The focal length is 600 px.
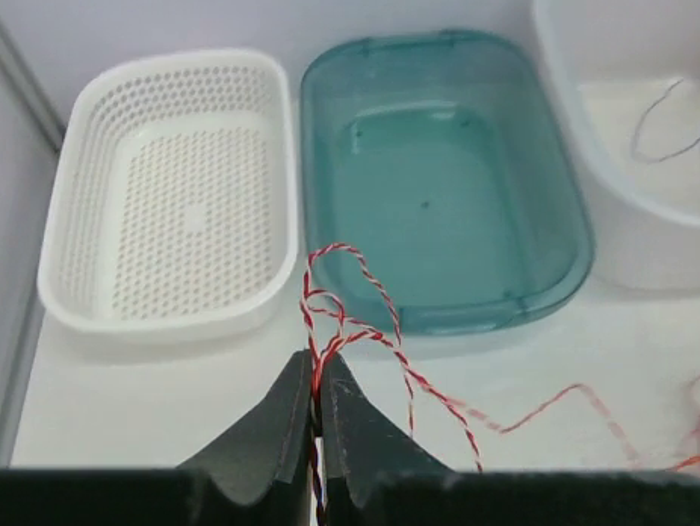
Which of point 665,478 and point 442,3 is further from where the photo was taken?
point 442,3

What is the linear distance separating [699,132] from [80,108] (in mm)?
687

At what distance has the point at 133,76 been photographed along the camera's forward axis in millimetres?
686

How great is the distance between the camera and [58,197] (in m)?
0.58

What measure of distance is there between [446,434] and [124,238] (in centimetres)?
39.9

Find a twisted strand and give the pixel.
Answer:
[371, 330]

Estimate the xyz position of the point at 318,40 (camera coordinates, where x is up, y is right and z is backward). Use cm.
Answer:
(25.5, -3.7, -69.2)

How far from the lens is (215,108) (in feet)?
2.39

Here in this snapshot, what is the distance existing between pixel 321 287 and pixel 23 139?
0.45m

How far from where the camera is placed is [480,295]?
589 millimetres

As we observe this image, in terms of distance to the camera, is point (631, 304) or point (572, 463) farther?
point (631, 304)

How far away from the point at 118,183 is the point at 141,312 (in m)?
0.18

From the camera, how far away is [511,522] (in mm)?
31

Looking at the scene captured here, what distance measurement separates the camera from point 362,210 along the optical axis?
2.143 feet

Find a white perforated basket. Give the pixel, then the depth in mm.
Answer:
(64,232), 571 mm

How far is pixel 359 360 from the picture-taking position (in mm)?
557

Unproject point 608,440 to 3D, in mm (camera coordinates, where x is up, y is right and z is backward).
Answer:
(-151, 220, -505)

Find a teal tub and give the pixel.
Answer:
(442, 179)

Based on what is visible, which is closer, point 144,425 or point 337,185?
point 144,425

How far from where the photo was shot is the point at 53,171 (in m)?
0.77
